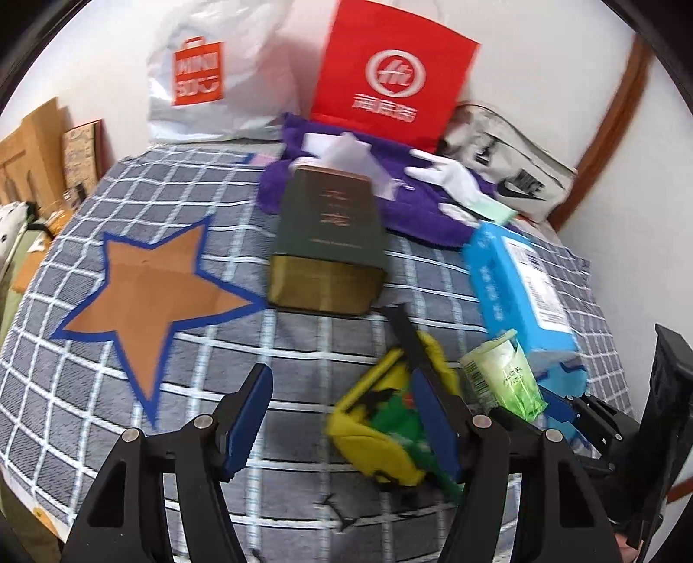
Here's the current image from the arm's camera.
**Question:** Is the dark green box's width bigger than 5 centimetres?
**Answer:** Yep.

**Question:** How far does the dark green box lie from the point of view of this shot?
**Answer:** Roughly 17.1 centimetres.

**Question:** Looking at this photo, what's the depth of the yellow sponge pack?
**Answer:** It's 14.9 centimetres away.

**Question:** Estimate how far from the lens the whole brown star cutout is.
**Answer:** Roughly 17.1 centimetres.

